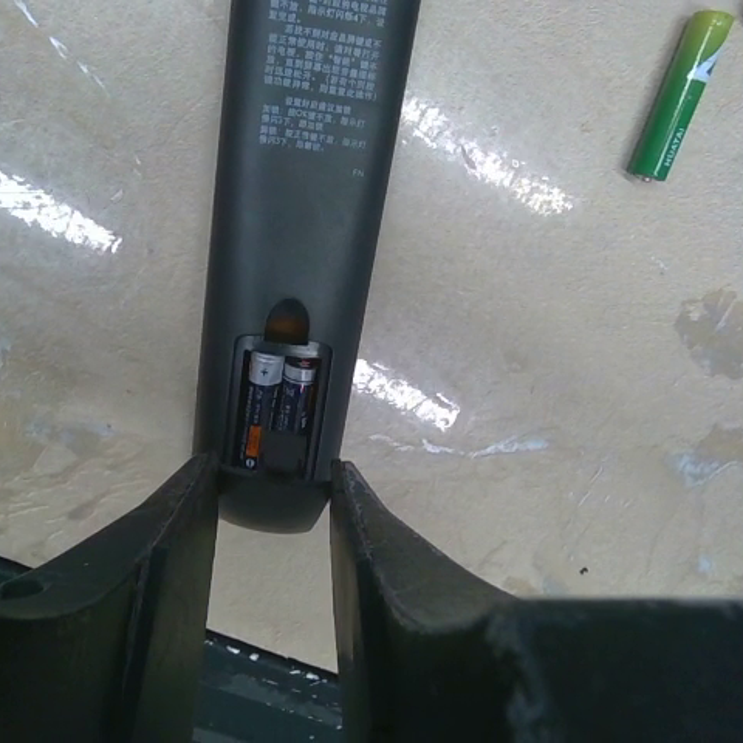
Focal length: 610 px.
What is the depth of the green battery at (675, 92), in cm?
15.6
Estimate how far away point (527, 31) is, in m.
0.16
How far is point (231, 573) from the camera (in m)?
0.22
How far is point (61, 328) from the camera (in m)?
0.18
